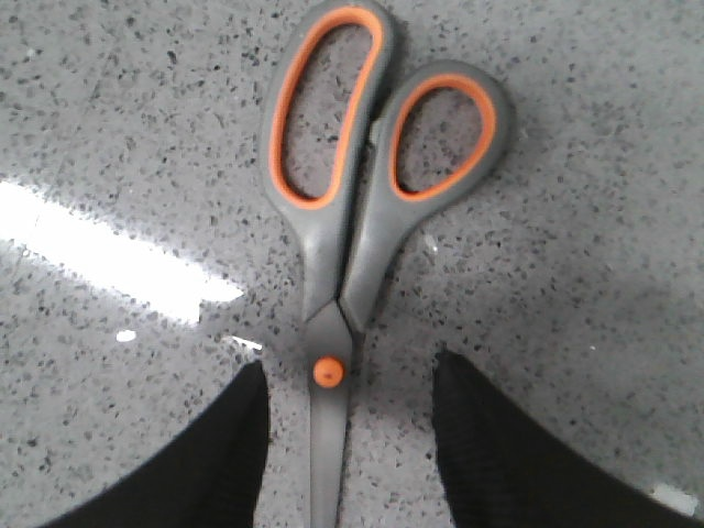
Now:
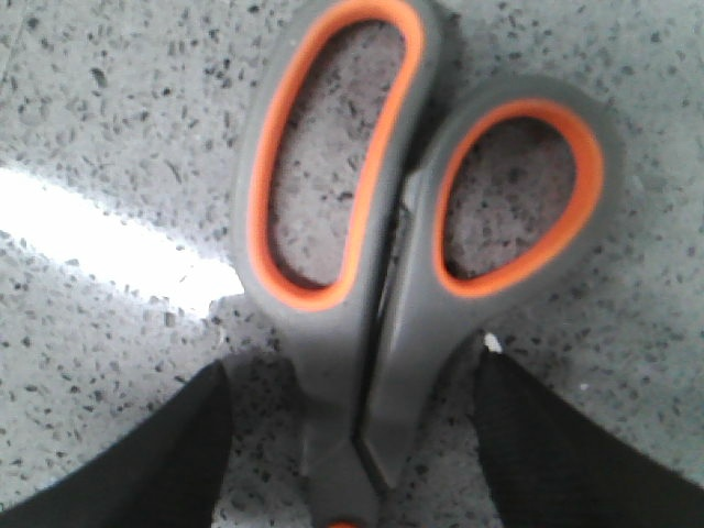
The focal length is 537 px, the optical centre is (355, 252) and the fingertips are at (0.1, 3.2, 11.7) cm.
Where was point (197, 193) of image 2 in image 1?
[234, 134]
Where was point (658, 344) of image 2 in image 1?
[540, 242]
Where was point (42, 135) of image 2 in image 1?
[133, 94]
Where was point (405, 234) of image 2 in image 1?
[371, 163]
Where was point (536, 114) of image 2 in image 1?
[456, 85]
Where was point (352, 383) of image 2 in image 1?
[336, 259]
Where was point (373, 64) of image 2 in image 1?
[352, 52]
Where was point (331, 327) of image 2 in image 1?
[322, 220]
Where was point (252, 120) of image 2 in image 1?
[272, 87]
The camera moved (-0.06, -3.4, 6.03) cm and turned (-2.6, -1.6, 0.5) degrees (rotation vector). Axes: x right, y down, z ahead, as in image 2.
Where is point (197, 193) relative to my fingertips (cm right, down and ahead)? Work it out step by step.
Same point in image 1: (234, 134)
Lens distortion: small
With the camera's turn undone = (234, 134) rotated by (2.6, 1.6, -0.5) degrees = (247, 110)
Disparity in y = 110 - 193 = -83 px
Pixels from centre = 110 - 252 = -142 px
Depth = (focal length × move down - pixels from centre × move ahead) / disparity = (537 × (-3.4) - (-142) × 6.03) / (-83) = (-1825.8 - (-856.26)) / (-83) = -969.54 / (-83) = 11.7 cm
Right of the camera = (x - centre x) × depth / focal length = (197 - 355) × 11.7 / 537 = -3.4 cm
Down from the camera = (y - centre y) × depth / focal length = (193 - 252) × 11.7 / 537 = -1.3 cm
Offset = (right, down, depth) - fingertips = (-3.4, -1.3, 11.7) - (0.1, 3.2, 11.7) = (-3.5, -4.5, 0.0) cm
Is that point where the fingertips would close? no
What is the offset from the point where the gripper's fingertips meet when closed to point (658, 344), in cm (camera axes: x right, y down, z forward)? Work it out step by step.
Same point in image 1: (540, 242)
Lens distortion: small
With the camera's turn undone = (540, 242) rotated by (2.6, 1.6, -0.5) degrees = (557, 216)
Disparity in y = 216 - 344 = -128 px
Pixels from centre = 216 - 252 = -36 px
Depth = (focal length × move down - pixels from centre × move ahead) / disparity = (537 × (-3.4) - (-36) × 6.03) / (-128) = (-1825.8 - (-217.08)) / (-128) = -1608.72 / (-128) = 12.6 cm
Right of the camera = (x - centre x) × depth / focal length = (658 - 355) × 12.6 / 537 = 7.1 cm
Down from the camera = (y - centre y) × depth / focal length = (344 - 252) × 12.6 / 537 = 2.2 cm
Offset = (right, down, depth) - fingertips = (7.1, 2.2, 12.6) - (0.1, 3.2, 11.7) = (7.0, -1.0, 0.9) cm
Is that point where the fingertips would close? no
